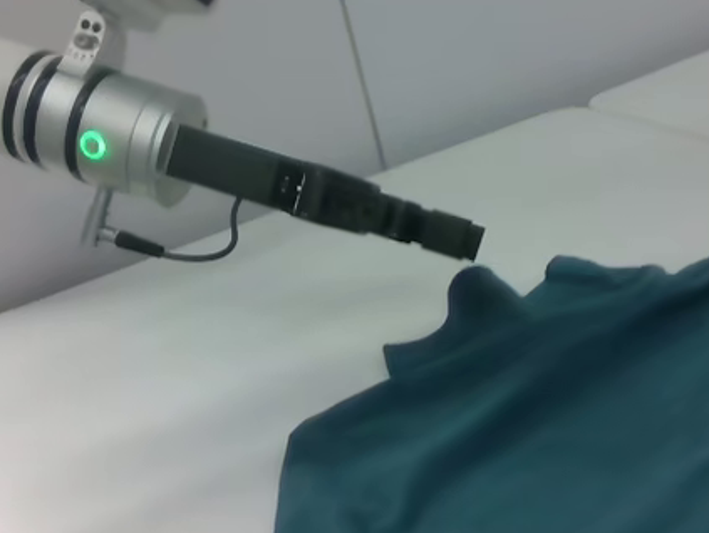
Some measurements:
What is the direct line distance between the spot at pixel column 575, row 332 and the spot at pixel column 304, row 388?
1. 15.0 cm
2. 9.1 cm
1. 15.0 cm

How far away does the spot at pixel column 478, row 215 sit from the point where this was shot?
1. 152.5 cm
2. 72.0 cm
2. 72.0 cm

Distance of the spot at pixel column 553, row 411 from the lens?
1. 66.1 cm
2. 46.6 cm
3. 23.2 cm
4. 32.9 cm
2. 46.6 cm

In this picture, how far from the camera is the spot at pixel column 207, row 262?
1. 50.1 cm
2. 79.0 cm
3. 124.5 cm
2. 79.0 cm

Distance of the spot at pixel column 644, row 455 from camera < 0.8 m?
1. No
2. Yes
2. Yes

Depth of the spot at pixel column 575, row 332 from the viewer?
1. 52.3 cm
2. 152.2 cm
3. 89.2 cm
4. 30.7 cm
1. 52.3 cm

